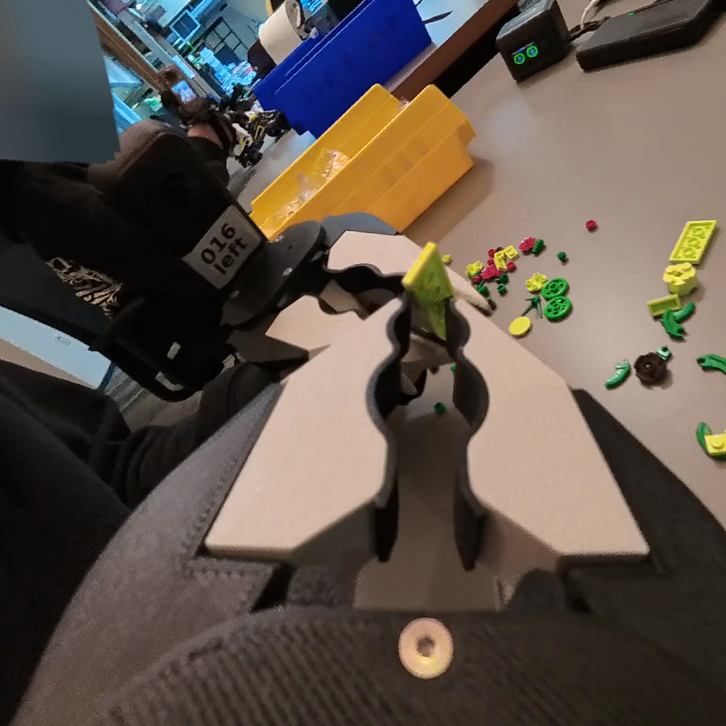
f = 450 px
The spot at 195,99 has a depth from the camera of 47 inches.
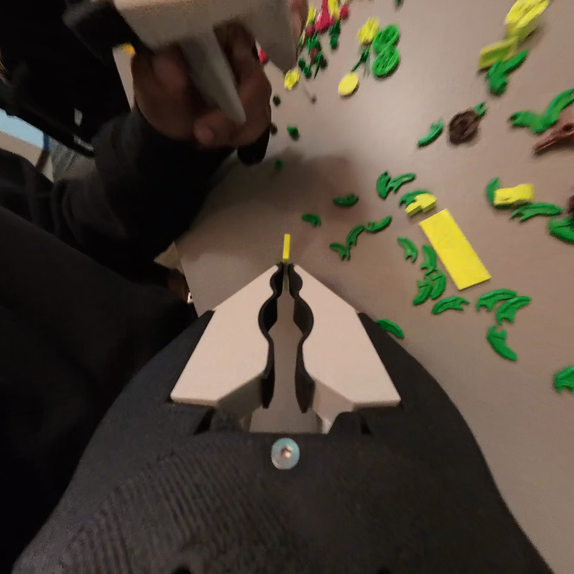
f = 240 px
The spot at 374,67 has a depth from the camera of 7 inches.
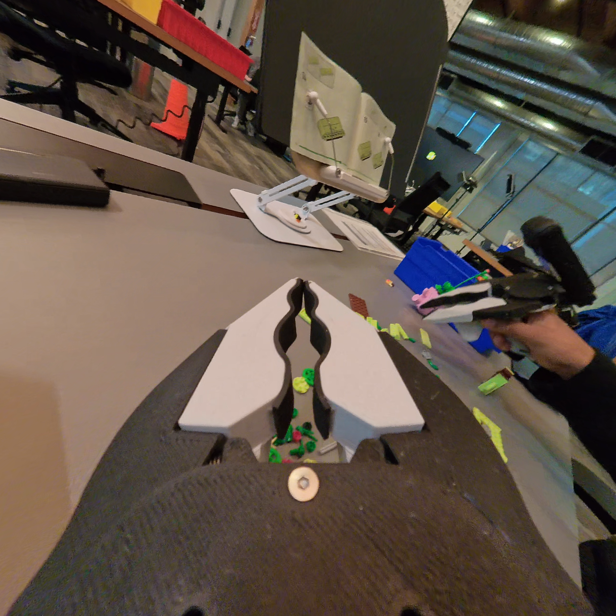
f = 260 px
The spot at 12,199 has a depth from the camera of 9 inches.
